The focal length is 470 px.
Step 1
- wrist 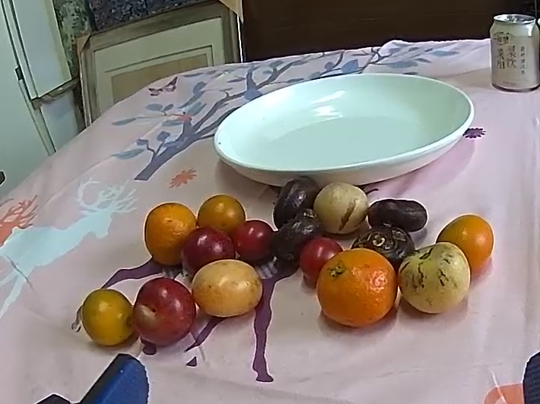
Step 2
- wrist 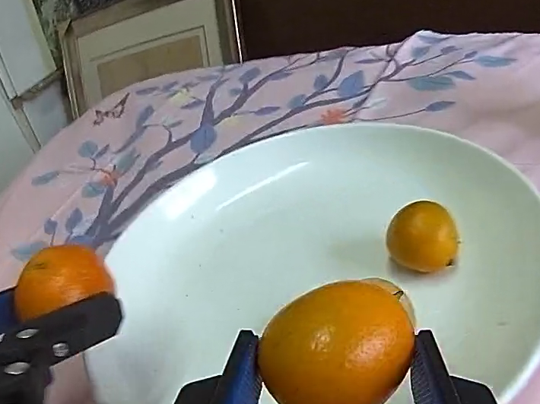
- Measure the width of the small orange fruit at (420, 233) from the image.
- Looks like 4 centimetres.
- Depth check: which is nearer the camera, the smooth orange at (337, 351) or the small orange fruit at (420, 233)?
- The smooth orange, it seems.
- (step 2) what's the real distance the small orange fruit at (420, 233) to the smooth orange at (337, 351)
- Around 14 centimetres, point to point.
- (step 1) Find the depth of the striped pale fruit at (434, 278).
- About 25 centimetres from the camera.
